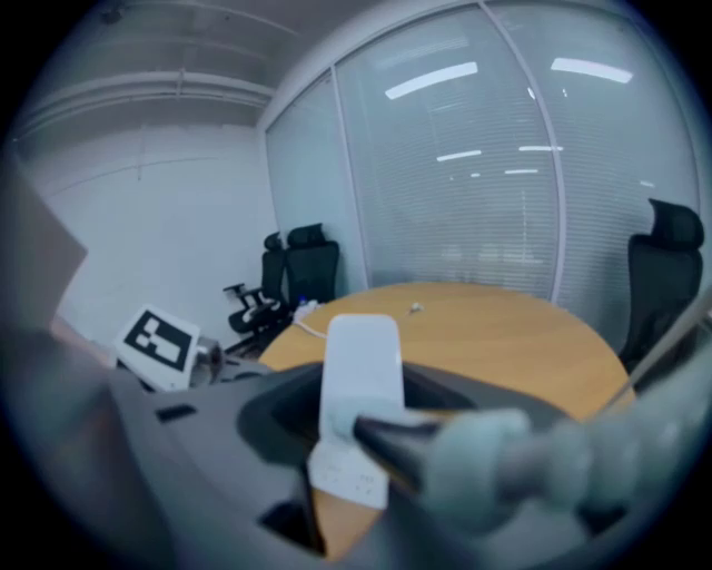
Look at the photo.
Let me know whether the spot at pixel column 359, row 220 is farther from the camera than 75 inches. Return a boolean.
False
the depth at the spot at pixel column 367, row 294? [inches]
32.3
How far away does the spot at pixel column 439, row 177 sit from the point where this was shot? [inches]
27.0
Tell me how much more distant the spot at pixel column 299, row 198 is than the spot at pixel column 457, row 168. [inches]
28.0
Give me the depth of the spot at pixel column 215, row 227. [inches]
53.4
